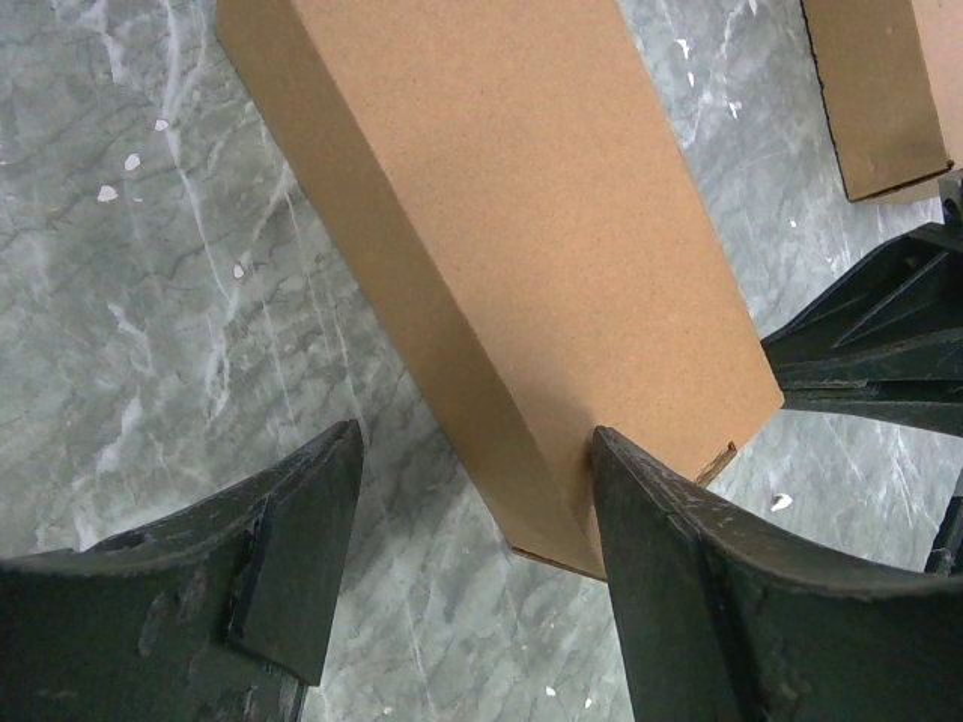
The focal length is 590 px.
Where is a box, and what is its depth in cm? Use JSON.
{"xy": [483, 154], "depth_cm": 14.3}
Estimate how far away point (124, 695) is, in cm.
5.6
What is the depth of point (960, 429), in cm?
17.9
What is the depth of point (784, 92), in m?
0.323
